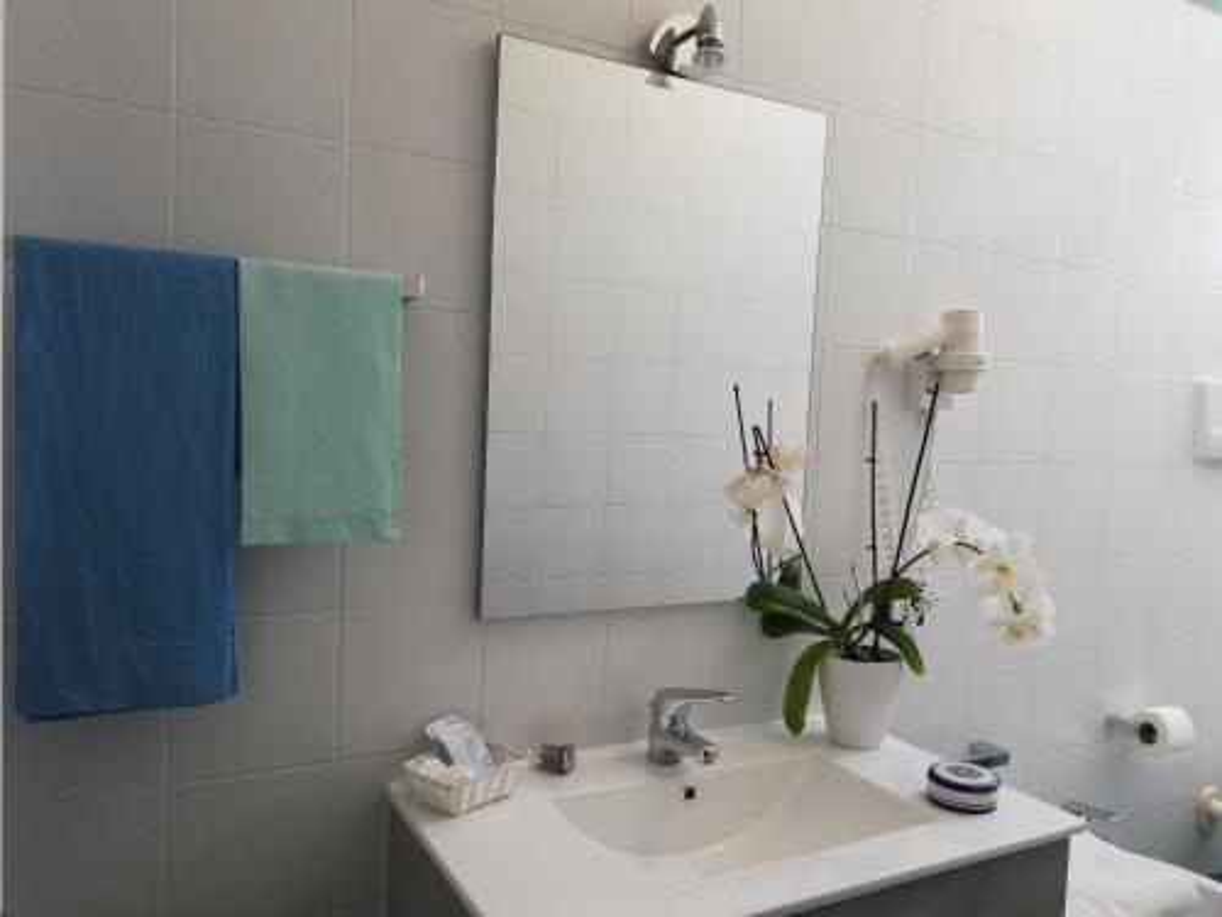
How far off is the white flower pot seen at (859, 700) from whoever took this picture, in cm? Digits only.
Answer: 189.3
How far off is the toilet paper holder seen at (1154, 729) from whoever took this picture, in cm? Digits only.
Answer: 237.8
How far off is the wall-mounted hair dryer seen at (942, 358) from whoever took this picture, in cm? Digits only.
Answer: 202.7
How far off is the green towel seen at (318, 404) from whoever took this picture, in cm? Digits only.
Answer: 156.9
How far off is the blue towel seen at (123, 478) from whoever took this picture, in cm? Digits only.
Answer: 147.5
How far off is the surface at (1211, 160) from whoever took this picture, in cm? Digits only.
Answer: 247.5
